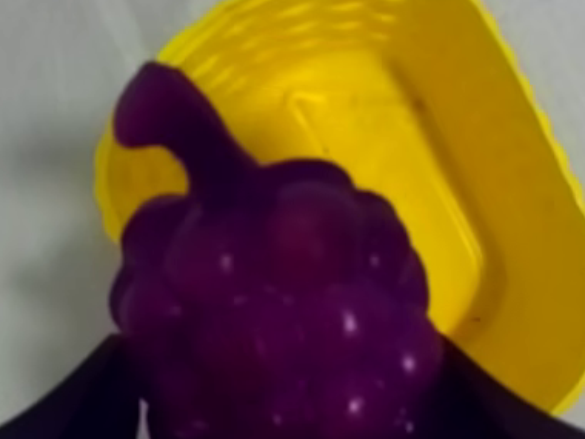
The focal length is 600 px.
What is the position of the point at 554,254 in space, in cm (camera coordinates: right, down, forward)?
(12.7, 1.7, 26.7)

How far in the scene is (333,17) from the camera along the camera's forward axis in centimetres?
29.6

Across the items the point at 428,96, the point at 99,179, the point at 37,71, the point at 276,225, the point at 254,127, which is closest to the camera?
the point at 276,225

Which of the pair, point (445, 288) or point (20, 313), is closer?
point (445, 288)

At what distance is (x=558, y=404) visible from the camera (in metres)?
0.230

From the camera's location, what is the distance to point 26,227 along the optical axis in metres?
0.402

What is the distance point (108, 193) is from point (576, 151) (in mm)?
264

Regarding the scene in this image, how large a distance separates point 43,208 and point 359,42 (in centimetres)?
24.4

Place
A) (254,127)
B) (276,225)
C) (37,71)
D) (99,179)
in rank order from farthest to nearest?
(37,71), (254,127), (99,179), (276,225)

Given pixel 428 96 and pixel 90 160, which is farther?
pixel 90 160

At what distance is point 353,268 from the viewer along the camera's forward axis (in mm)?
102

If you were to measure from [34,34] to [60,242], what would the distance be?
0.501ft

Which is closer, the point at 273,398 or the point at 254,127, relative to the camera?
the point at 273,398

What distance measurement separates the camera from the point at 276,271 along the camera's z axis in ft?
0.329

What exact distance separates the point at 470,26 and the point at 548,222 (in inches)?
3.80

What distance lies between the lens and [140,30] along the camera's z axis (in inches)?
14.64

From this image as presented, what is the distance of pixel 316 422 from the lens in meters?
0.101

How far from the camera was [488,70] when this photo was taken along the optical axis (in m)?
0.246

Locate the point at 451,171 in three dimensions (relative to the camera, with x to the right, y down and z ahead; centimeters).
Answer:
(9.3, -2.8, 34.0)

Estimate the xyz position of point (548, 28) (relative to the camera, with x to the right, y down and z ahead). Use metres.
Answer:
(0.156, -0.115, 0.323)

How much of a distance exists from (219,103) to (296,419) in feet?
0.857

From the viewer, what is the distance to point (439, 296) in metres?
0.351

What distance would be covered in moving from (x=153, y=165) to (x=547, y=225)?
199 mm
